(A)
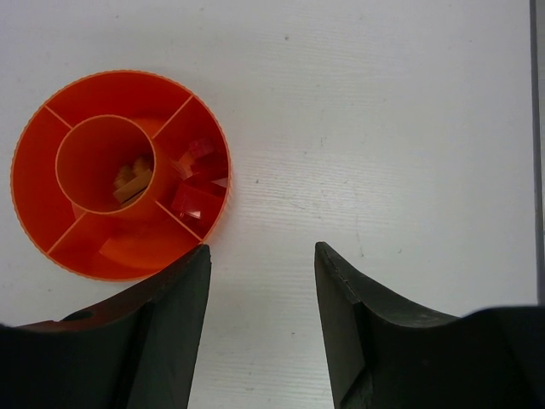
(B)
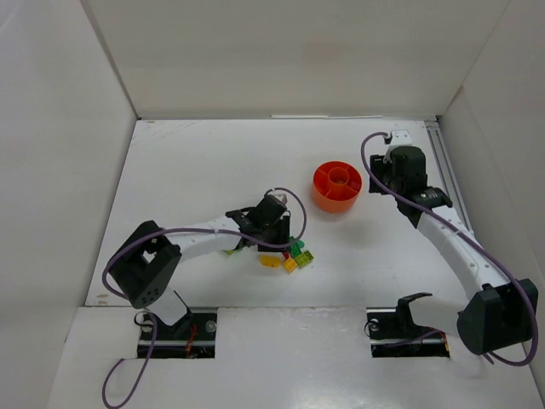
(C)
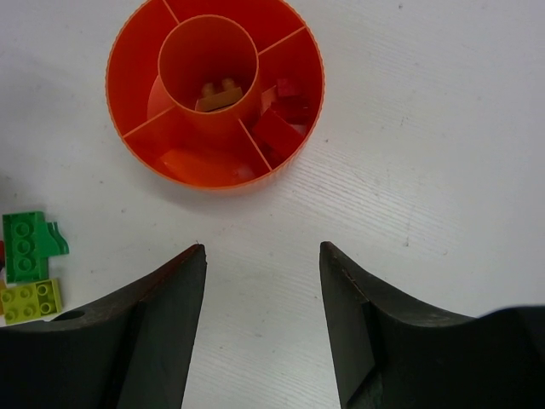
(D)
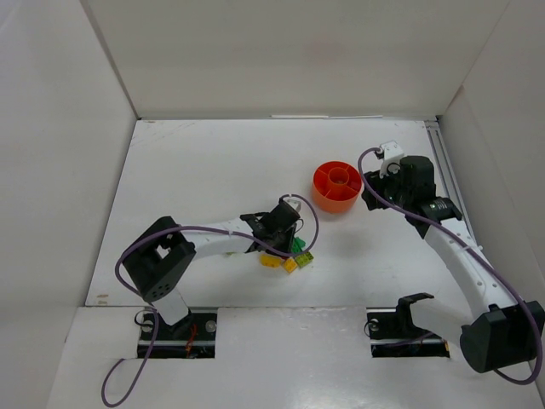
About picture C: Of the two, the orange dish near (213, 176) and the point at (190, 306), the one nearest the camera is the point at (190, 306).
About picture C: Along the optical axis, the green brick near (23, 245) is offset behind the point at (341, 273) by 0.202 metres.
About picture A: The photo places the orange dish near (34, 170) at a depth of 0.236 metres.
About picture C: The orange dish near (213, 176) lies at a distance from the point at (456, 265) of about 0.239 metres.
